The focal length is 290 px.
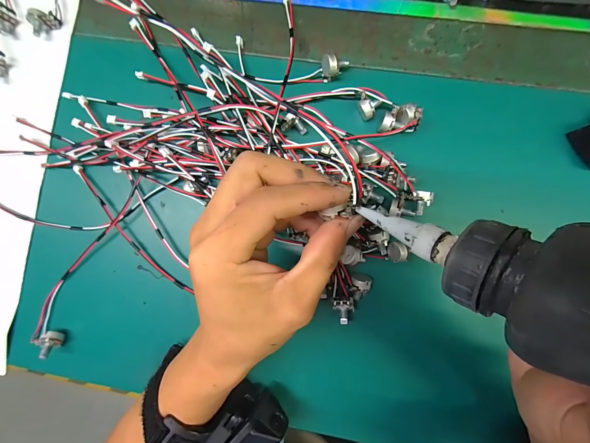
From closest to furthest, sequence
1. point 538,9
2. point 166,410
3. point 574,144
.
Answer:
point 166,410, point 574,144, point 538,9

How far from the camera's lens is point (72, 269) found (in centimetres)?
26.0

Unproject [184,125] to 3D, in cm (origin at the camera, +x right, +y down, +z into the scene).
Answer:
(-9.0, -7.8, 23.5)

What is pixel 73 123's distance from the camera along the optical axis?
0.844ft

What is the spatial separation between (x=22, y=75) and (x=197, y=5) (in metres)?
0.181

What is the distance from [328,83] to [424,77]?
0.079 metres

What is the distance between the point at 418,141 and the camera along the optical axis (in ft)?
0.811

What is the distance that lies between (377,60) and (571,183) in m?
0.183

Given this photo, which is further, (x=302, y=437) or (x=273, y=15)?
(x=302, y=437)

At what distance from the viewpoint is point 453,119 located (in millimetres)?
243

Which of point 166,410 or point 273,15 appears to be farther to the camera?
point 273,15

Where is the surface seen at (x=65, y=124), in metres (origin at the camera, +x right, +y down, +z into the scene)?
(-0.207, -0.087, 0.260)

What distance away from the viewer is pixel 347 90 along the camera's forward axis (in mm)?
234

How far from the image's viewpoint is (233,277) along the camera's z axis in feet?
0.436

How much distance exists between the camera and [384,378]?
22.5 cm

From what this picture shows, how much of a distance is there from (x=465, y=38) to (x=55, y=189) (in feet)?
1.271

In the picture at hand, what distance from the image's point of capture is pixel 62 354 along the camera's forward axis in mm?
255

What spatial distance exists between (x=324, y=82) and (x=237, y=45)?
8.1 cm

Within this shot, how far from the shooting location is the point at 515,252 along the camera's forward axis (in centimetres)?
8.4

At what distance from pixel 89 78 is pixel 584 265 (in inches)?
14.26

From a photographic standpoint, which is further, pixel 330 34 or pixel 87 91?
pixel 87 91

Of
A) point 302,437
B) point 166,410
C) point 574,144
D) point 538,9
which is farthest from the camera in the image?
point 302,437

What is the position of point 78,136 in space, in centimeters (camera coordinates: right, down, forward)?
(-19.4, -7.6, 25.9)
